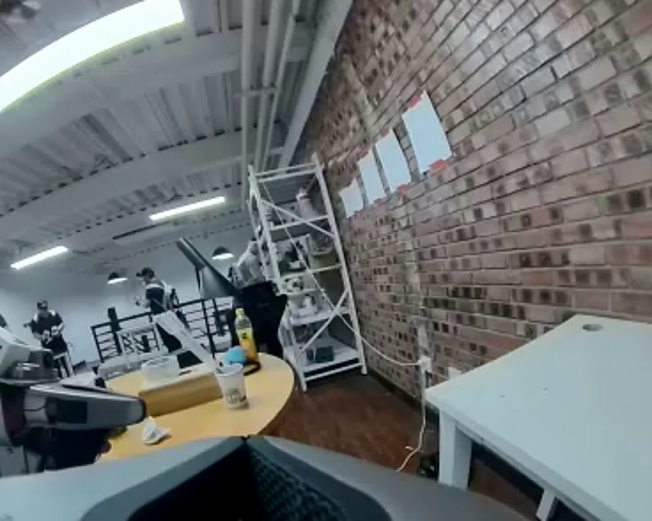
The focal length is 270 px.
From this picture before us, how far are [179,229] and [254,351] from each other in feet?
12.82

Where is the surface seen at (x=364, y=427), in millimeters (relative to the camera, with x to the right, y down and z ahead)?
(292, 1034, 1529)

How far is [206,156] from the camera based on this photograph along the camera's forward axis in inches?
129.08

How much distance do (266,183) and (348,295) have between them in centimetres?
124.2

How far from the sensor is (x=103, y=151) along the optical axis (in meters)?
2.50

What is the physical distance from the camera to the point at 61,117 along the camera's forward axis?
56.57 inches

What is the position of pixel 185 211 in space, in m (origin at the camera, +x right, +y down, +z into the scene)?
(-2.289, -0.890, 4.047)

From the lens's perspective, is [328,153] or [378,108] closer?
[378,108]

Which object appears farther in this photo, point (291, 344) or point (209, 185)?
point (209, 185)

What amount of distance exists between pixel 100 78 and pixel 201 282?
6.465ft

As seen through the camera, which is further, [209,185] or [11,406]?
[209,185]

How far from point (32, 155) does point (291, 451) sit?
3.79 m

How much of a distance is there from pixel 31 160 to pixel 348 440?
4.17m

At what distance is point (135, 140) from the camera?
2.59 m

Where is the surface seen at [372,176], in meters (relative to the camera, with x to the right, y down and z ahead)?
(0.304, -0.527, 1.737)

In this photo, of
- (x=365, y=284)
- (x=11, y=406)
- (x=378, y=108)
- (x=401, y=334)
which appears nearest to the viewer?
(x=11, y=406)

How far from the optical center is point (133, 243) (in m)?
3.74

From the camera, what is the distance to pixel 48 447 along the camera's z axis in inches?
3.93

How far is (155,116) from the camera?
239.6 centimetres

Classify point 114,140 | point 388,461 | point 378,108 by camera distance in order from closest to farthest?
point 388,461
point 378,108
point 114,140

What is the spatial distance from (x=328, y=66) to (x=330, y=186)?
956 millimetres

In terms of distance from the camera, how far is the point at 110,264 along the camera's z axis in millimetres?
3592

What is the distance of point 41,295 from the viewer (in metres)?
2.87
